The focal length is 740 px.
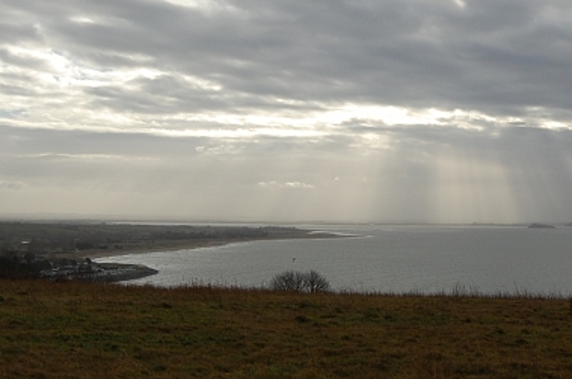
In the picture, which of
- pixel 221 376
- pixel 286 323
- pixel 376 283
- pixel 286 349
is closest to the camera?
pixel 221 376

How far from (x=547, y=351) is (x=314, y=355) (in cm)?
484

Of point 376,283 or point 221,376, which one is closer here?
point 221,376

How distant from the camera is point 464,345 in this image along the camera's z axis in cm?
1620

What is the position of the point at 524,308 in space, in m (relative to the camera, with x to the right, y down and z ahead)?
(7.27, 3.63, 22.31)

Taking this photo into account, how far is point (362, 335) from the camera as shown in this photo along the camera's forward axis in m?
17.5

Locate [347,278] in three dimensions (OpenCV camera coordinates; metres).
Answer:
(6.51, 9.13, 76.92)

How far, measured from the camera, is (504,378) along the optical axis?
12870mm

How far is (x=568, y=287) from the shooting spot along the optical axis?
6189 cm

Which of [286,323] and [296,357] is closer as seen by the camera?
[296,357]

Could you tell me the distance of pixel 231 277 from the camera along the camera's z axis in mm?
77289

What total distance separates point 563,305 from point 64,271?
55147mm

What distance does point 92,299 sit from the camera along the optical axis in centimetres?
2372

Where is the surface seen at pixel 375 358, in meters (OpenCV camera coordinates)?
(1.77, 3.29, 14.69)

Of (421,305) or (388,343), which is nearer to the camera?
(388,343)

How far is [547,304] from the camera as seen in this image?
77.4 ft

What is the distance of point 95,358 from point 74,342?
1.93 m

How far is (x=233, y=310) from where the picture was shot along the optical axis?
2174 centimetres

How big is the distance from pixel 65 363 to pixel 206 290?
12.8m

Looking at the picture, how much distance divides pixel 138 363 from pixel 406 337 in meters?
6.25

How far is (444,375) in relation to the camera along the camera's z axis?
1308 centimetres

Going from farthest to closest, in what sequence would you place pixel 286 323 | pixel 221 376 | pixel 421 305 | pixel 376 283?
pixel 376 283, pixel 421 305, pixel 286 323, pixel 221 376

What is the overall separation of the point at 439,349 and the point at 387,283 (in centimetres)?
5327
